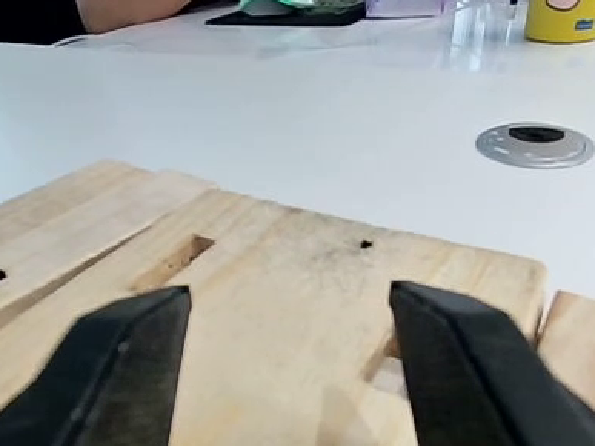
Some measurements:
Give me the depth of the point at (189, 194).
A: 43.4 centimeters
B: 20.9 centimeters
B
Find the real distance, not the image one, between the point at (326, 245) and the point at (197, 203).
A: 10.5 centimeters
B: 6.4 centimeters
B
distance camera the point at (197, 203)
A: 10.4 centimeters
B: 19.4 centimeters
B
I'd like the distance from the camera to the point at (280, 42).
A: 23.1 centimeters
B: 58.5 centimeters
C: 36.7 centimeters
B
